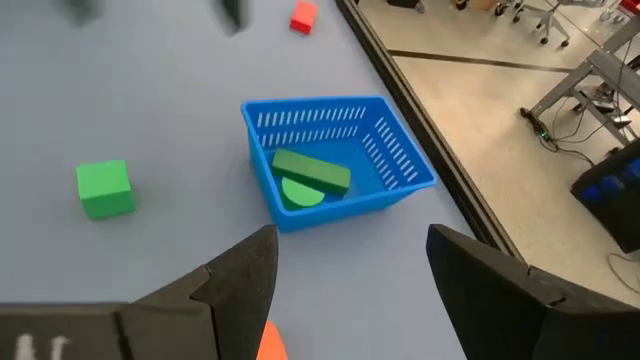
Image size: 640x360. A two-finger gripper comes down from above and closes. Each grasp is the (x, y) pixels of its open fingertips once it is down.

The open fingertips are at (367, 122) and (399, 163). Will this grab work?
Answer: No

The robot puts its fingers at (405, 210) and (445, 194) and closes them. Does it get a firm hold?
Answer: No

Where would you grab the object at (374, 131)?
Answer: [[371, 186], [393, 232]]

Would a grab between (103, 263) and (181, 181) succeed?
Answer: No

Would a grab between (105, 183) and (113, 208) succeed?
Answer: No

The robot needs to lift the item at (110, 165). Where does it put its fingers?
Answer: [[66, 203], [149, 189]]

